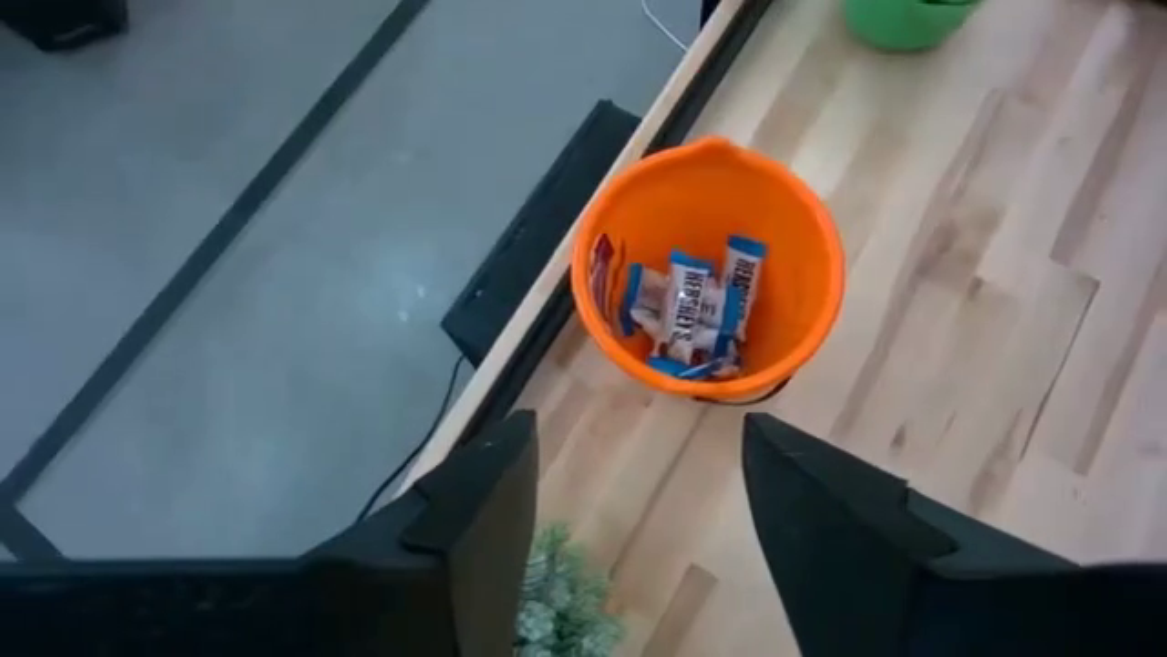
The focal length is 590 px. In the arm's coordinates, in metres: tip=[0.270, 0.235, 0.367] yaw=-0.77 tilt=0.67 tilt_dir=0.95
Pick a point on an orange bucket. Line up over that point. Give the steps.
Orange bucket: pixel (702, 192)
Spot straight below the gripper: (659, 507)
Offset right in the image ~ 0.040 m
Offset up in the image ~ 0.213 m
Image right, in the arm's axes = (cos(yaw), sin(yaw)) = (cos(-0.77), sin(-0.77)) = (0.718, -0.696)
Image up, in the arm's axes = (-sin(yaw), cos(yaw)) = (0.696, 0.718)
Move = offset right * image right + offset up * image up = 0.040 * (0.718, -0.696) + 0.213 * (0.696, 0.718) = (0.177, 0.125) m
New position = tip + move = (0.270, 0.235) + (0.177, 0.125) = (0.447, 0.360) m
Distance to move = sqrt(0.177**2 + 0.125**2) = 0.217 m
Lined up already (within 0.02 m)? 0.217 >= 0.02, so no
